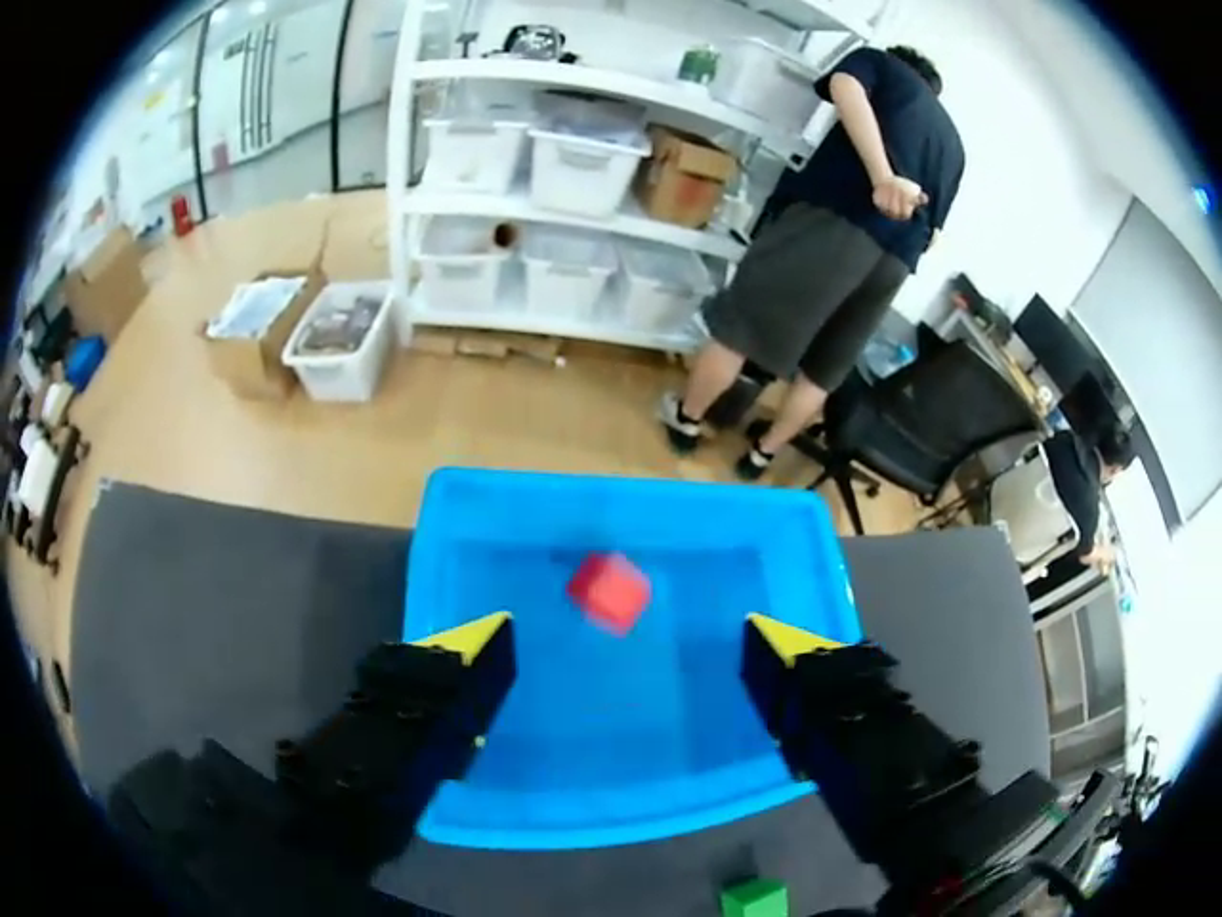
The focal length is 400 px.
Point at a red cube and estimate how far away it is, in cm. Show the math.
Location: (608, 591)
Edges: (578, 569), (642, 611)
Span in the image = sqrt((642 - 578)^2 + (611 - 569)^2) = 77 px
Physical span ≈ 4.2 cm
Depth = focal length * physical span / span in the image = 400 * 4.2 / 77 = 21.8 cm
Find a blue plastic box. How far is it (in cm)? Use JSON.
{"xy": [575, 774], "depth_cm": 17.1}
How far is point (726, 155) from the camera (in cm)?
79.5
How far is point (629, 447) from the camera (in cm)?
125.3
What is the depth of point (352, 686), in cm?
16.0
